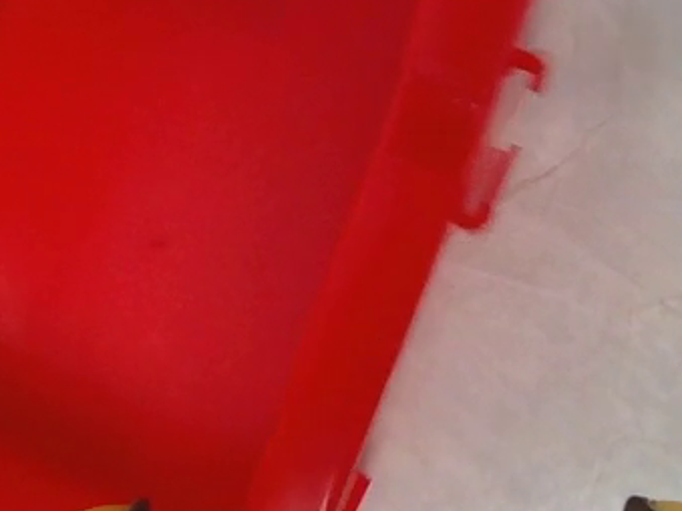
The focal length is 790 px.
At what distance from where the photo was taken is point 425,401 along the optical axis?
0.166 meters

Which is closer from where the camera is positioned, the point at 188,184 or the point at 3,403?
the point at 188,184

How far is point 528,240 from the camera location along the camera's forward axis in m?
0.151

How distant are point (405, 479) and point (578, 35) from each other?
0.098 metres

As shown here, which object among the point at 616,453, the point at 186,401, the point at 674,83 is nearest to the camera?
the point at 674,83

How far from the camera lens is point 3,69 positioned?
0.559 ft

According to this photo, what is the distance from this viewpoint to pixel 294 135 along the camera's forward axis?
0.518ft

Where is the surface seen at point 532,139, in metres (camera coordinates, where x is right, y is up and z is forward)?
(0.036, 0.022, 0.146)

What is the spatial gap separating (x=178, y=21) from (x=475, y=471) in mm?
111

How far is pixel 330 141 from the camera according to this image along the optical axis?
0.156m

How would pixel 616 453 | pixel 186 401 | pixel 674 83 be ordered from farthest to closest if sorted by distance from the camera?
pixel 186 401 → pixel 616 453 → pixel 674 83

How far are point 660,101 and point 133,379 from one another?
125mm

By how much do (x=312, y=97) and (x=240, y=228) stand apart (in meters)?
0.032

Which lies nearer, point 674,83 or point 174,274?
point 674,83

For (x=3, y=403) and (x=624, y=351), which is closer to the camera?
(x=624, y=351)

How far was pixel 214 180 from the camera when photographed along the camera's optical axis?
0.540ft

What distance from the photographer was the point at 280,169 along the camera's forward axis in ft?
0.526

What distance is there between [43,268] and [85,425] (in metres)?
0.038

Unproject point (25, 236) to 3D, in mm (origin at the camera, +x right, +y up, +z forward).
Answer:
(-70, 4, 179)

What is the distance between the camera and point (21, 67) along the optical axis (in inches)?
6.66

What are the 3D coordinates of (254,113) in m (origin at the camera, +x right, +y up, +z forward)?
(-0.017, 0.028, 0.159)

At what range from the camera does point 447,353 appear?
0.162 meters

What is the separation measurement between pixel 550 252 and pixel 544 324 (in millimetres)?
15
